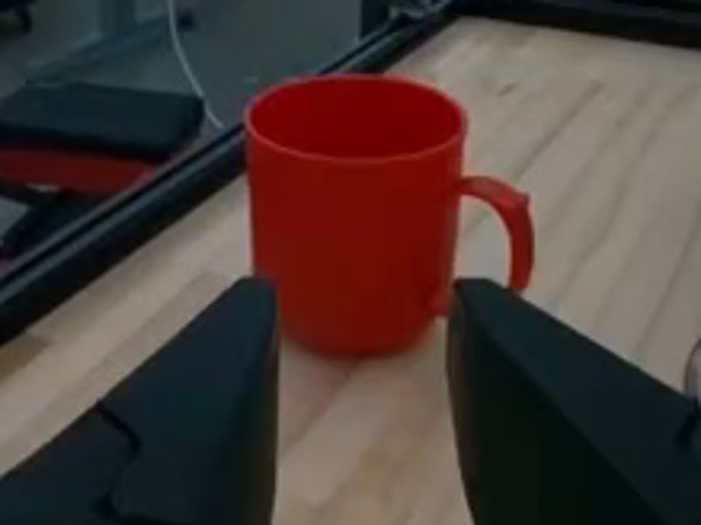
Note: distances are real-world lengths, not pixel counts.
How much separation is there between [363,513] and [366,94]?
15.7cm

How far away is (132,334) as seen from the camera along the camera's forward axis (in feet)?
1.40

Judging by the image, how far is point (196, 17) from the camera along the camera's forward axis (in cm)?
310.1

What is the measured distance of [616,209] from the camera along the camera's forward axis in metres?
0.52

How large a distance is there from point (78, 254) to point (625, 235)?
25.3 cm

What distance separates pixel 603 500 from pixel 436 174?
298 mm

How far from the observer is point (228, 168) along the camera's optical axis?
54.7 cm

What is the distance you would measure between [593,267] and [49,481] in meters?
0.43

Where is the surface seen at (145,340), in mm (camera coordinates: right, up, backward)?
(-84, -31, -422)

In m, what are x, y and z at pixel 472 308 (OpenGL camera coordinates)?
(0.011, -0.004, -0.100)

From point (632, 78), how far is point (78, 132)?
118.3cm

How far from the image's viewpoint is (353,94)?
40.3 centimetres

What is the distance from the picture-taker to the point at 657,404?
0.08 m

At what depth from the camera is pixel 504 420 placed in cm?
9.2

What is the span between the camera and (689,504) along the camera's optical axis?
0.07 m

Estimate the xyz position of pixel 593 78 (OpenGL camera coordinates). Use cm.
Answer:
(15.7, 12.0, -67.3)

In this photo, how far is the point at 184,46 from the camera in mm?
2867

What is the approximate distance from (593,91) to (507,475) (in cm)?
59.4
